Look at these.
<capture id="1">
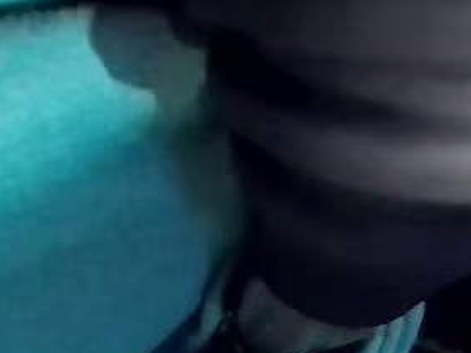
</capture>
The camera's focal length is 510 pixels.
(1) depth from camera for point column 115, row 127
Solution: The camera is 6.8 centimetres from point column 115, row 127.
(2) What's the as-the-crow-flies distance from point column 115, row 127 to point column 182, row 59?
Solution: That's roughly 1.3 centimetres.
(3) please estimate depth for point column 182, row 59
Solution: That's 7.1 centimetres.
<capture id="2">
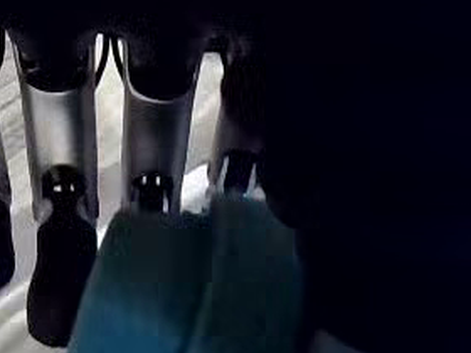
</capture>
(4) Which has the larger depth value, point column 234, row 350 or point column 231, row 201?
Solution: The more distant is point column 231, row 201.
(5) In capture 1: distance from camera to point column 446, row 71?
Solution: It's roughly 5.8 centimetres from the lens.
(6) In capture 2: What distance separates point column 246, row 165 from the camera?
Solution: Point column 246, row 165 sits about 12.7 centimetres away.
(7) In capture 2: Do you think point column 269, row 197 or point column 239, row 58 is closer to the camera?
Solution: The closer one is point column 269, row 197.
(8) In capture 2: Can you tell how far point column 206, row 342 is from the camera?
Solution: Approximately 8.8 centimetres.
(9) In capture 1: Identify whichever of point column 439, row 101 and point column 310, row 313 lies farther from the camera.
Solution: Point column 310, row 313 is further.
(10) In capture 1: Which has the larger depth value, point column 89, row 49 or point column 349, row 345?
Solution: That's point column 349, row 345.
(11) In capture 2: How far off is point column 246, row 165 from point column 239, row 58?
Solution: About 3.5 centimetres apart.
